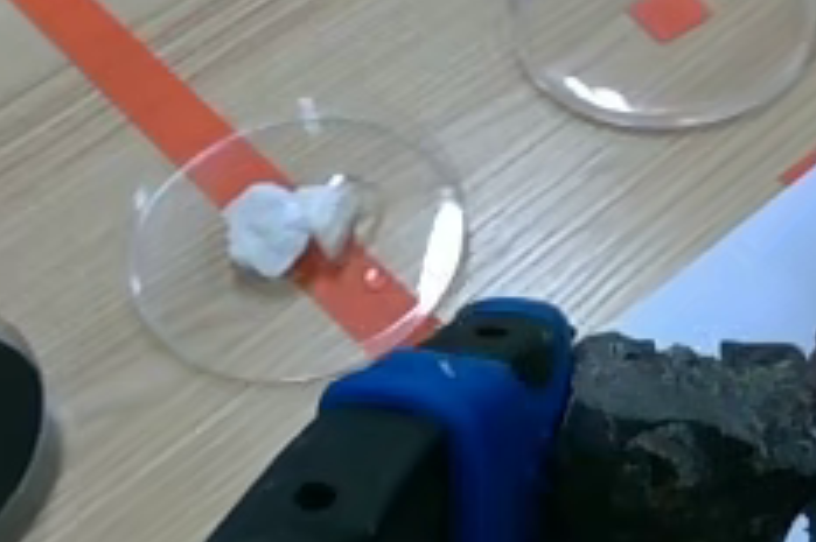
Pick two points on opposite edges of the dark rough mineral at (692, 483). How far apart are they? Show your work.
Physical size ≈ 2.3 cm
Edges: (556, 472), (811, 494)
Size in pixels = √((811 − 556)² + (494 − 472)²) = 256 px
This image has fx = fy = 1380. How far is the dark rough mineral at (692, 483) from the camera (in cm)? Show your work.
Distance = focal length × physical size ÷ size in pixels = 1380 × 2.3 ÷ 256 = 12.4 cm
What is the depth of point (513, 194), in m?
0.38
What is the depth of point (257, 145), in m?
0.39
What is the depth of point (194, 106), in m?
0.40
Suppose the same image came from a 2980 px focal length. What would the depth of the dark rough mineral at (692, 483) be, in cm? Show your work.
Distance = focal length × physical size ÷ size in pixels = 2980 × 2.3 ÷ 256 = 26.8 cm
